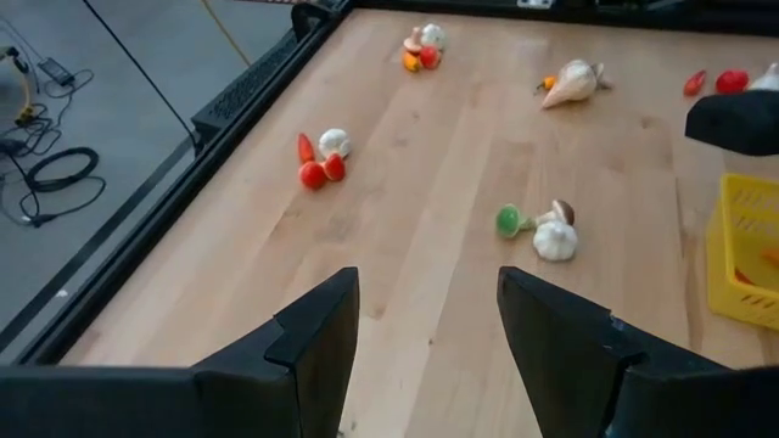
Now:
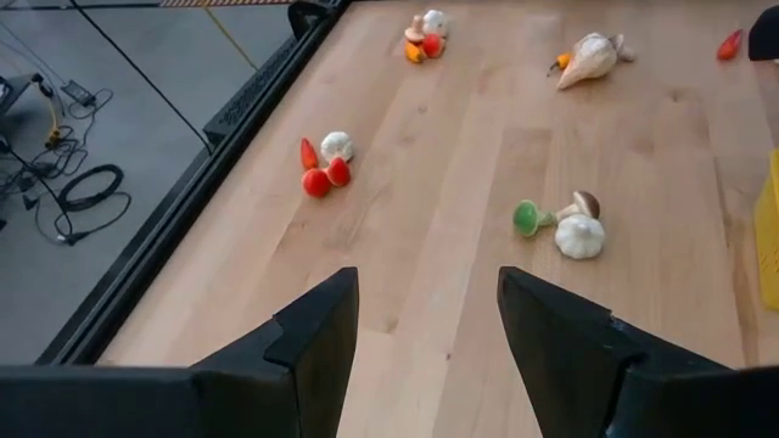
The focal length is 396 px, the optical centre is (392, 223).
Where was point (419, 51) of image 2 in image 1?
[416, 61]
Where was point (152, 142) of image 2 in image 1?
[132, 129]
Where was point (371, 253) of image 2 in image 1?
[364, 245]
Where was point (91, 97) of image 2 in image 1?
[70, 77]
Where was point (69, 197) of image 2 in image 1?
[38, 177]
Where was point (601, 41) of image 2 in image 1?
[584, 68]
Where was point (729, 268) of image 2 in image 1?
[683, 276]
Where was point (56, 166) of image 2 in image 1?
[26, 144]
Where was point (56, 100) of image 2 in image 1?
[31, 76]
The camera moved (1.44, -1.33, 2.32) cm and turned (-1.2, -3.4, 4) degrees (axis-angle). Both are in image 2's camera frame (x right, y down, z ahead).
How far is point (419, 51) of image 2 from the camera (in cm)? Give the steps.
Same point in image 1: (416, 61)
Lens distortion: small
Without the rotation = (416, 61) rotated by (1.2, 3.4, -4) degrees = (428, 48)
Disparity in x = 428 - 419 = 9 px, too small to triangulate
Depth: about 52.2 cm
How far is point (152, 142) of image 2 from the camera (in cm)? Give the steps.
Same point in image 1: (132, 129)
Lens distortion: small
Without the rotation = (132, 129) rotated by (1.2, 3.4, -4) degrees = (157, 141)
Disparity in x = 157 - 152 = 5 px, too small to triangulate
Depth: about 217.0 cm
